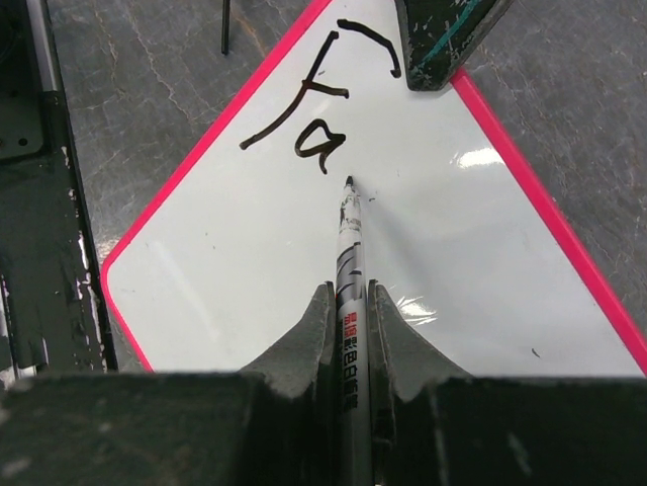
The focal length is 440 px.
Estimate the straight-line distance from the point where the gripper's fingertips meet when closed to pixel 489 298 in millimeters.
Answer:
55

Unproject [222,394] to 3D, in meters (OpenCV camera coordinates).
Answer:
(-0.008, 0.012, 0.034)

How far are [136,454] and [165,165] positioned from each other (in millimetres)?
354

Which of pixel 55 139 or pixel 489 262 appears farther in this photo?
pixel 55 139

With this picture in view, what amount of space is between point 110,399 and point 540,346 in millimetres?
158

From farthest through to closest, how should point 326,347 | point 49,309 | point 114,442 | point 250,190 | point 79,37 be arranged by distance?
1. point 79,37
2. point 49,309
3. point 250,190
4. point 326,347
5. point 114,442

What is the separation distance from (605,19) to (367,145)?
1.188ft

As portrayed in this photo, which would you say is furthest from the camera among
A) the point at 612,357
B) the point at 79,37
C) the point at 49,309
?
the point at 79,37

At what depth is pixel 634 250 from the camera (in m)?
0.354

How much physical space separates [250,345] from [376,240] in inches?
4.30

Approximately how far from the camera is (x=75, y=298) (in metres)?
0.344

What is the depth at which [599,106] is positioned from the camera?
37.2 cm

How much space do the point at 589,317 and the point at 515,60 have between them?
0.309 metres

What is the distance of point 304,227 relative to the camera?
20.7 centimetres

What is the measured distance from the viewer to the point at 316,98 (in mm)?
184

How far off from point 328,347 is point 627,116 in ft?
1.358

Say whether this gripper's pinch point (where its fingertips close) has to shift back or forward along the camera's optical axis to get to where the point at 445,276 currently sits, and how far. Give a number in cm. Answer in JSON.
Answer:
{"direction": "forward", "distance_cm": 2.2}

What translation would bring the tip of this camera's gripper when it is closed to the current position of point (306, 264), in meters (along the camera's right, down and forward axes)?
(-0.019, -0.007, 0.065)

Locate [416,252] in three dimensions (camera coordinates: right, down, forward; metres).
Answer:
(0.038, 0.004, 0.176)

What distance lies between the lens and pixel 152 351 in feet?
1.002

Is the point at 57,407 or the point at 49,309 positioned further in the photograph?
the point at 49,309

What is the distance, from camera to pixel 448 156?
0.521 ft

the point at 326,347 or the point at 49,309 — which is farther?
the point at 49,309

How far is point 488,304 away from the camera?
0.163 metres

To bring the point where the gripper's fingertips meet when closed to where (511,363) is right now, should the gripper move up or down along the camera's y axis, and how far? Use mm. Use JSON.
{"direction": "down", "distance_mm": 30}

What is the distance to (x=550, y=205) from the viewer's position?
14.4cm

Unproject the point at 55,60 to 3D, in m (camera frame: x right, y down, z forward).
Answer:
(-0.216, -0.148, 0.371)
